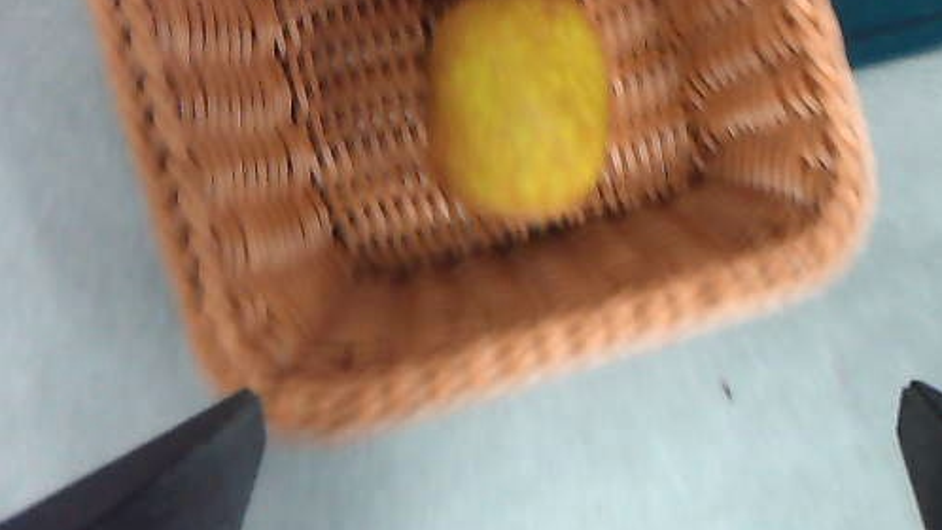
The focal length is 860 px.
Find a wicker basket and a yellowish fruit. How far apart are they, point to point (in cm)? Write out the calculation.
Wicker basket: pixel (212, 125), depth: about 24.3 cm
Yellowish fruit: pixel (519, 103), depth: about 24.6 cm
Difference in the image plane: about 8.6 cm
Depth difference = 24.6 - 24.3 = 0.3 cm
Distance = sqrt(difference in the image plane^2 + depth difference^2) = sqrt(8.6^2 + 0.3^2) = 8.6 cm
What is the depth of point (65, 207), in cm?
28.2
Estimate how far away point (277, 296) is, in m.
0.247
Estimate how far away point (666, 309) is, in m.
0.243
